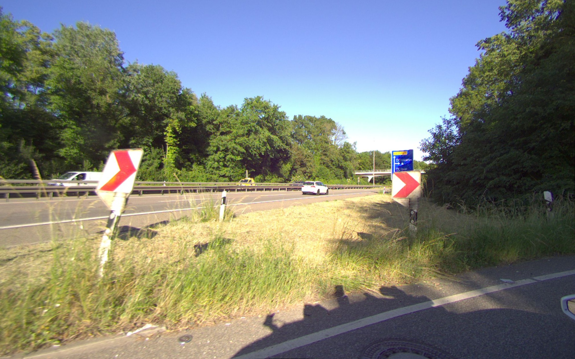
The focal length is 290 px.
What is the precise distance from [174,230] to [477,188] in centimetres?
1676

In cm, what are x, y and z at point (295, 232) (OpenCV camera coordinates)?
(16, 142, 856)

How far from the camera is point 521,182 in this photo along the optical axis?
51.6 feet

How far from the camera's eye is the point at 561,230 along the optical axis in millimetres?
6142

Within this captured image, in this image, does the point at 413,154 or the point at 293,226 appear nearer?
the point at 293,226

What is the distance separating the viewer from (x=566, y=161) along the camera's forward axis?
634 inches

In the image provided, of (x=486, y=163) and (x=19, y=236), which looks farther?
(x=486, y=163)

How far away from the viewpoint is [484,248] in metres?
5.47

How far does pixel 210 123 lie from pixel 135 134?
1313 cm

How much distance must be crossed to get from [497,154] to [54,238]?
64.5 feet

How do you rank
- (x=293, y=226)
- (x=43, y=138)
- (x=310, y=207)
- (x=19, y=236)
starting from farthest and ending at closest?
(x=43, y=138)
(x=310, y=207)
(x=293, y=226)
(x=19, y=236)

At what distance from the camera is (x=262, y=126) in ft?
206

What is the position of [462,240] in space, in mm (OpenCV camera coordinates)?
(3185, 1055, 5443)

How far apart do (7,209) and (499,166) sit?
2323cm

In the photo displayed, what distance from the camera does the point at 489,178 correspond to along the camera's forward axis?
15.4m

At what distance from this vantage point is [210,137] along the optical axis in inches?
2244

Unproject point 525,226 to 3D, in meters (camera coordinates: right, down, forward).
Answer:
(4.63, 0.84, 5.80)

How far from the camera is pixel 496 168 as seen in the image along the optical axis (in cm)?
1716

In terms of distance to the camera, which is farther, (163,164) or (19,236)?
(163,164)

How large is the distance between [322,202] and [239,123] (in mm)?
42468

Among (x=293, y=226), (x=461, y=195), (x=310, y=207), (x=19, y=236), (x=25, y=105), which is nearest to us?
(x=19, y=236)

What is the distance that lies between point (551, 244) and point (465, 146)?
15991 mm

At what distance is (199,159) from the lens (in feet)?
191
